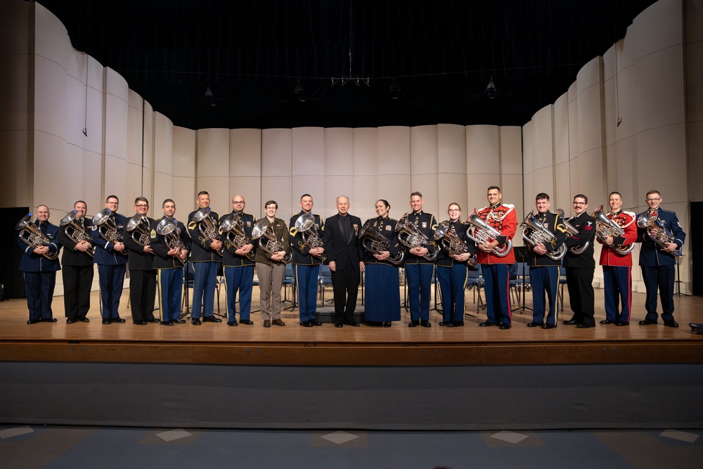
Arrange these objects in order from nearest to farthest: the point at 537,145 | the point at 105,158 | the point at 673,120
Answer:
the point at 673,120, the point at 105,158, the point at 537,145

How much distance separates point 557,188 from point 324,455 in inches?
431

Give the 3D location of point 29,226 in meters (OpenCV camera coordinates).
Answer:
(-3.92, -0.09, 5.93)

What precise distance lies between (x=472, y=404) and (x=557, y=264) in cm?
209

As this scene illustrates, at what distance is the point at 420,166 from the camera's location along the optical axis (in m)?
14.1

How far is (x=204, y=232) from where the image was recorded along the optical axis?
5820mm

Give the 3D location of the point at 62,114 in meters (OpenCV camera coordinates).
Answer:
(-5.69, -2.36, 9.57)

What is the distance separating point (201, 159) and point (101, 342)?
419 inches

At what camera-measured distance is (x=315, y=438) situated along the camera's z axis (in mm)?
3879

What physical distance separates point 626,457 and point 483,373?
116 cm

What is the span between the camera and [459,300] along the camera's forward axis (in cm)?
549

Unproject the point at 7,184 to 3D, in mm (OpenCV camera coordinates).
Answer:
(-6455, -936, 9133)

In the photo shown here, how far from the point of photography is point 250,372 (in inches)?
166

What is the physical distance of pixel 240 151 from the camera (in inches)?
560

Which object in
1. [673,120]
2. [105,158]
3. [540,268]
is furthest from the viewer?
[105,158]

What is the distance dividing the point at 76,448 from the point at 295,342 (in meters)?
1.83

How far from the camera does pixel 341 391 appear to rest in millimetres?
4148

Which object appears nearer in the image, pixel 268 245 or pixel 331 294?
pixel 268 245

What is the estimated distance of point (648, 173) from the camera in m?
9.28

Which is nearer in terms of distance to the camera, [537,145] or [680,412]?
[680,412]

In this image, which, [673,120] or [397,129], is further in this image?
[397,129]

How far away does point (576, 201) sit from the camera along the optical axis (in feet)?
17.9

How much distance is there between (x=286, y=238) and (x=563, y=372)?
3213 millimetres
